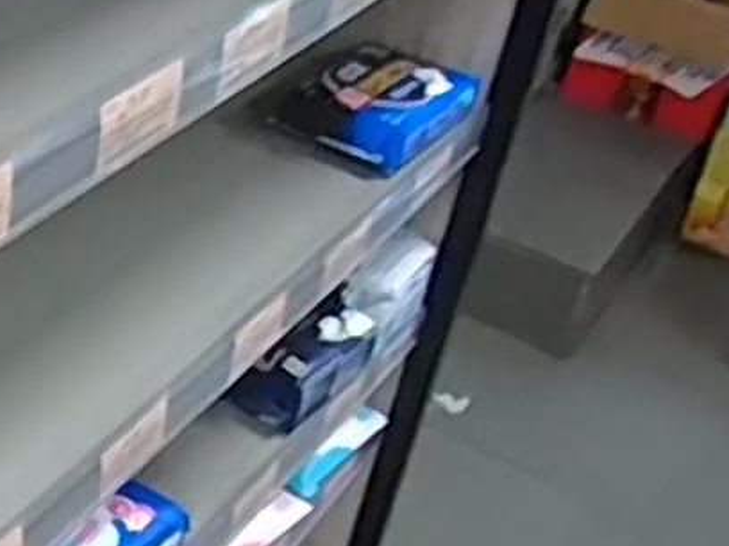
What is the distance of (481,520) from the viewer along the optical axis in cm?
236.4

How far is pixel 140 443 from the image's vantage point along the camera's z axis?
658 millimetres

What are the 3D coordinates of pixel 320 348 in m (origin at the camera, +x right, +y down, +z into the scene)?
(-0.031, 0.052, 0.923)

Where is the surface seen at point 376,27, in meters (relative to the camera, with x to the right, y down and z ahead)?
(0.005, -0.179, 1.013)

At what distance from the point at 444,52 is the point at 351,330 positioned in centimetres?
21.1

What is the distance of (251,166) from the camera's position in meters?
0.908

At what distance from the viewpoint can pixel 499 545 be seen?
2.366 meters

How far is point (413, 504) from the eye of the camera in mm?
2343

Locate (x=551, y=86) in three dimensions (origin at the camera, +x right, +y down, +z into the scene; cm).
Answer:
(36.7, -38.0, 291.3)

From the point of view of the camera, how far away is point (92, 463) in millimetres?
622

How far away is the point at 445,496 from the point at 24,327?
4.820 feet

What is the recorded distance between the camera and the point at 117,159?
0.516 meters

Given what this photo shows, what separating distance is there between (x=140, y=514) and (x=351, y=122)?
30.0cm

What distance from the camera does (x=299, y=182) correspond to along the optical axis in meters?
0.907

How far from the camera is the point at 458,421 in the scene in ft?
7.611
